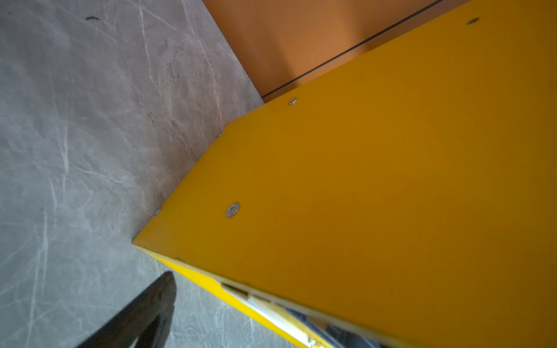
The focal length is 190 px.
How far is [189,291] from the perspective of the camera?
0.772 feet

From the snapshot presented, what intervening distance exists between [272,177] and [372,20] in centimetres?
26.5

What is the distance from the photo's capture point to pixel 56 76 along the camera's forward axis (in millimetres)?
173

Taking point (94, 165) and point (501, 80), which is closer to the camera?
point (501, 80)

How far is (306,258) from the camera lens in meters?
0.075

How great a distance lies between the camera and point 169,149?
23.9 centimetres

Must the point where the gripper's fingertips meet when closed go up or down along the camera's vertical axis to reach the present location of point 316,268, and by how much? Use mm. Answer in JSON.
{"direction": "up", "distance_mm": 18}

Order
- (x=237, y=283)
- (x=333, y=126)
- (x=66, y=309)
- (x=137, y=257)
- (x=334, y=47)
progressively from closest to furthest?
(x=237, y=283), (x=333, y=126), (x=66, y=309), (x=137, y=257), (x=334, y=47)

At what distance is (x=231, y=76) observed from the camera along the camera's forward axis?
0.330 m

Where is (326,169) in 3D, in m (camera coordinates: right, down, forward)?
(0.029, -0.001, 0.102)

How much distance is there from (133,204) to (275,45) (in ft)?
0.979

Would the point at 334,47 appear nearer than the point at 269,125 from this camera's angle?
No

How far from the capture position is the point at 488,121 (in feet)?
0.228

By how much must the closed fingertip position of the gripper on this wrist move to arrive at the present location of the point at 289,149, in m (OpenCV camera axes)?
(0.014, -0.065, 0.045)

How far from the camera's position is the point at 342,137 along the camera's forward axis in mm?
113

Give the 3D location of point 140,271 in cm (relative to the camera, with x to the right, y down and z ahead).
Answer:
(-13.5, 9.7, 20.2)

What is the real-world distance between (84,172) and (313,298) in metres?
0.222

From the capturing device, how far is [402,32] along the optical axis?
0.834 feet

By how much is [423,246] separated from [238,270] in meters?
0.072

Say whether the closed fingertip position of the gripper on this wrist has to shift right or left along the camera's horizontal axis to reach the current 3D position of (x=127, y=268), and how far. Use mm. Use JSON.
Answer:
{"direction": "left", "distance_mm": 142}

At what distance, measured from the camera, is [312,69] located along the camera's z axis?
329mm

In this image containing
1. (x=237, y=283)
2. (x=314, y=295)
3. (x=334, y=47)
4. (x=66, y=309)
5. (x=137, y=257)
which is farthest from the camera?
(x=334, y=47)

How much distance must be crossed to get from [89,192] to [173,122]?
111 millimetres

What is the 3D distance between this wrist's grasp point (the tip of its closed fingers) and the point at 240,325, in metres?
0.249

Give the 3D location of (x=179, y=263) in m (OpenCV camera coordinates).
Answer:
(-0.060, 0.057, 0.127)

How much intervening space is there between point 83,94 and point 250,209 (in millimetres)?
200
